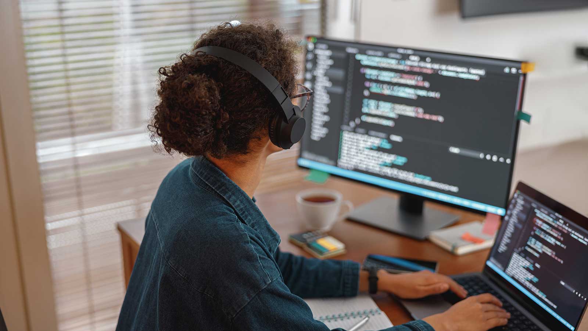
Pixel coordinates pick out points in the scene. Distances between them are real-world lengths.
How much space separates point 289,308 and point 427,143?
2.31ft

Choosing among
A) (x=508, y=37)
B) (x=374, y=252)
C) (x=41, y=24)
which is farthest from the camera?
(x=508, y=37)

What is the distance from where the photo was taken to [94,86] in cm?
177

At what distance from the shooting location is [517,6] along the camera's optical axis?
2.42 m

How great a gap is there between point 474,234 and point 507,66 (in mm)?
431

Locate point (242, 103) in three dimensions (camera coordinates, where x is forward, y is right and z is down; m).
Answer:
(0.87, -0.08, -0.09)

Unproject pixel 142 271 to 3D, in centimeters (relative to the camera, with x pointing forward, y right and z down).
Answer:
(104, -28, 20)

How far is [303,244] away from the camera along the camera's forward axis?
1.41 m

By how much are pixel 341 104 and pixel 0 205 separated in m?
1.02

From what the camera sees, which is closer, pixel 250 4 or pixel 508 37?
pixel 250 4

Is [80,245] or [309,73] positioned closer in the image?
[309,73]

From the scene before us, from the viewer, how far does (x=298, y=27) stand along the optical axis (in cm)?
212

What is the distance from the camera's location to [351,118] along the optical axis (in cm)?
151

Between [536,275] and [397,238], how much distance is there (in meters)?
0.42

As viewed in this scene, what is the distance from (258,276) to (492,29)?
204cm

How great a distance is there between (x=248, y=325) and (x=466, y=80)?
816mm

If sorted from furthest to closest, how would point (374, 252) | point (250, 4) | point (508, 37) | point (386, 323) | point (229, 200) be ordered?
point (508, 37) > point (250, 4) > point (374, 252) > point (386, 323) > point (229, 200)

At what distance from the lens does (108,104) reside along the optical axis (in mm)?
1818

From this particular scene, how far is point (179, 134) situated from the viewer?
2.85 ft

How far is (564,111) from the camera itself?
2975mm

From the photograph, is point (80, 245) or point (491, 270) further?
point (80, 245)

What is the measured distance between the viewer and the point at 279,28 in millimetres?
970

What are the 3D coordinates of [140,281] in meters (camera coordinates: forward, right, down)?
(1.04, -0.28, 0.21)
